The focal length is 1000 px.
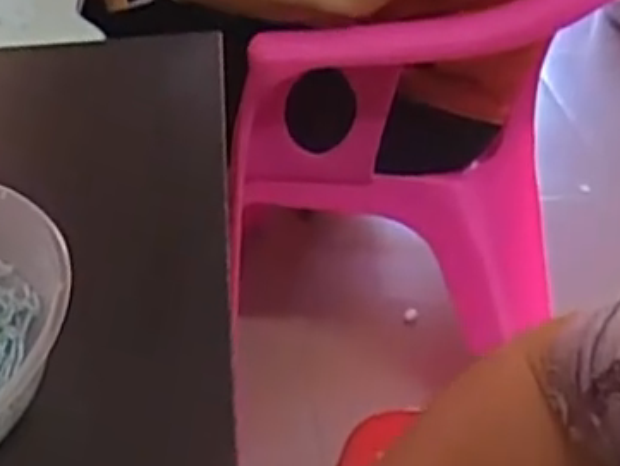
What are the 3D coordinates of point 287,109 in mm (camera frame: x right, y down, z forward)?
(-24, -134, 1082)

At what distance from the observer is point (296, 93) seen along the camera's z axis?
3.469ft

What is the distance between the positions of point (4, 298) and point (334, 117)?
0.668 meters

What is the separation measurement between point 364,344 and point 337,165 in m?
0.354

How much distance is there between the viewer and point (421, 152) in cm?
136.5

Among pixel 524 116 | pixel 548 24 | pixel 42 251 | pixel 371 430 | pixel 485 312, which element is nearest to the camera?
pixel 42 251

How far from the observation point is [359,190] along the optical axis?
120.7cm

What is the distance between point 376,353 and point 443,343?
0.433ft

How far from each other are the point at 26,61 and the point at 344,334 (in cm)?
78.0

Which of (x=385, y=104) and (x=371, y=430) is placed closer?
(x=371, y=430)

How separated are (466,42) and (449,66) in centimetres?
5.4

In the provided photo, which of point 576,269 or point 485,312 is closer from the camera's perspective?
point 485,312

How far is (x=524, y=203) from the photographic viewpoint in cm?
125.6

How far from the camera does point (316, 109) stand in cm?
108.7

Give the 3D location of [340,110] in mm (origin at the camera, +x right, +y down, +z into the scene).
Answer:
(33, -133, 1091)

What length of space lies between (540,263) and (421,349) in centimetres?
24.7

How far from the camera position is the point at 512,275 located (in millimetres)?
1335

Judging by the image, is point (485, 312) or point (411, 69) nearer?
point (411, 69)

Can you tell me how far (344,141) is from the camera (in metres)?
1.149

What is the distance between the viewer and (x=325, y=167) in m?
1.179

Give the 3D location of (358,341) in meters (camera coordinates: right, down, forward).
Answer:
(0.065, 0.150, 1.439)

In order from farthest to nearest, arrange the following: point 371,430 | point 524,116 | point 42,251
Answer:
point 524,116 → point 371,430 → point 42,251

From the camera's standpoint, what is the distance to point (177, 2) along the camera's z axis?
1.140 metres
